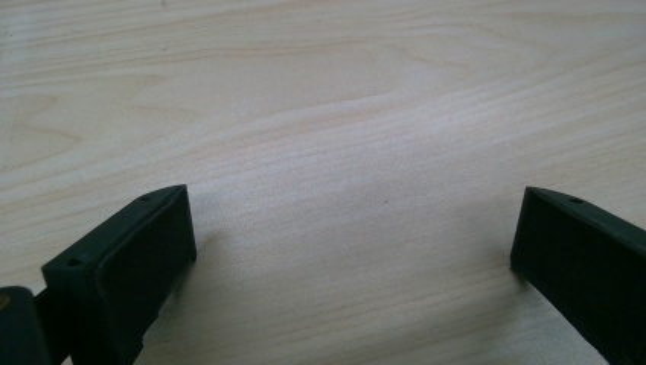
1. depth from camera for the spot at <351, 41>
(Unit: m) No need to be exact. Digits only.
0.14
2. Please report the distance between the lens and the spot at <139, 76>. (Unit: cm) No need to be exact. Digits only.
13
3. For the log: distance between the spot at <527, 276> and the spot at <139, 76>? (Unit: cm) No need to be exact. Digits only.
15
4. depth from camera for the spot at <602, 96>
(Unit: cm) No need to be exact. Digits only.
13
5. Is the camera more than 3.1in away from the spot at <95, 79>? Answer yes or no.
Yes.
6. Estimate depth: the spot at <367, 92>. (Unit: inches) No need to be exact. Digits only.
5
